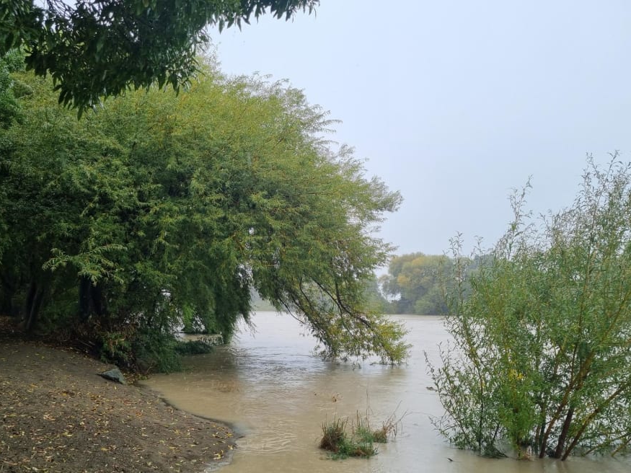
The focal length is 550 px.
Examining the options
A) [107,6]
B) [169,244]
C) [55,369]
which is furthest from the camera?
[169,244]

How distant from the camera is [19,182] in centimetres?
1240

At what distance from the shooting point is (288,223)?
47.2 ft

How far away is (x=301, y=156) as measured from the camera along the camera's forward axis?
15.7m

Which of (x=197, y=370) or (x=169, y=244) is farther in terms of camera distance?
(x=197, y=370)

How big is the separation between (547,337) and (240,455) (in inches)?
189

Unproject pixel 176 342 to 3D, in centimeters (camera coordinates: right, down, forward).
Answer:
(-429, 328, 1683)

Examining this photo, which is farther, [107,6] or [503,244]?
[503,244]

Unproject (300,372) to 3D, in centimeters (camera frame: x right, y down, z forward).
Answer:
(-49, 432, 1749)

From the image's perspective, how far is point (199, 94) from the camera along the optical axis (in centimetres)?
1431

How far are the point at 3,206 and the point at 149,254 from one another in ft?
11.0

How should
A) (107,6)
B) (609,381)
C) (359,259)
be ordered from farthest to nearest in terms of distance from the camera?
(359,259) → (609,381) → (107,6)

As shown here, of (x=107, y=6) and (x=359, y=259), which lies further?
(x=359, y=259)

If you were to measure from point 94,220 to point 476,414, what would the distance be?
8.94 meters

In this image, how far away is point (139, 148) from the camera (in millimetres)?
13432

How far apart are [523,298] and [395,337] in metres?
10.5

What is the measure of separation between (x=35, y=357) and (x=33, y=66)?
7.76 m

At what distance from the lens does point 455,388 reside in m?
8.75

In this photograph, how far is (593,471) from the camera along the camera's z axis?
8.15 meters

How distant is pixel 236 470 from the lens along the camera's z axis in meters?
7.27

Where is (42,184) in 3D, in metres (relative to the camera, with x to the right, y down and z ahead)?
(-6.24, -1.20, 12.38)

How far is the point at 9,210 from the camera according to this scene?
1188 cm

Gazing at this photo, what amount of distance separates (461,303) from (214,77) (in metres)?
10.9
